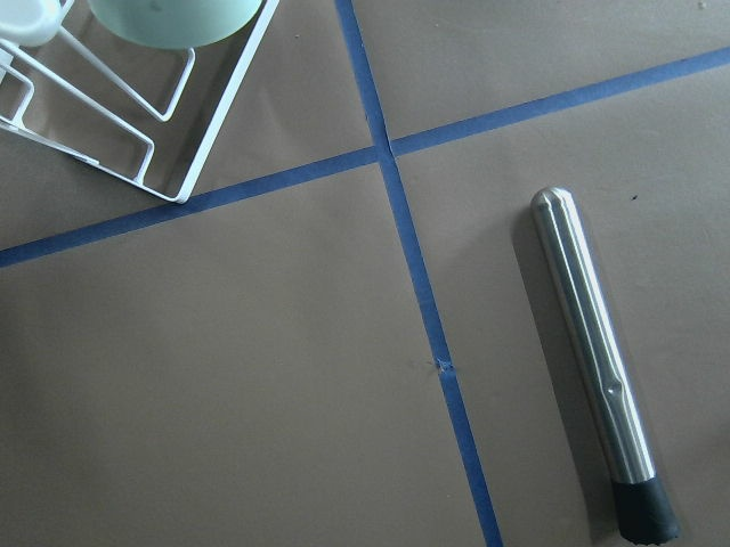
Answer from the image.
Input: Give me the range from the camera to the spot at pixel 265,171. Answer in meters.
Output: 0.313 m
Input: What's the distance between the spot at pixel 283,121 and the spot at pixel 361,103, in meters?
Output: 0.047 m
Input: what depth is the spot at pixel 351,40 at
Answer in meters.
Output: 0.312 m
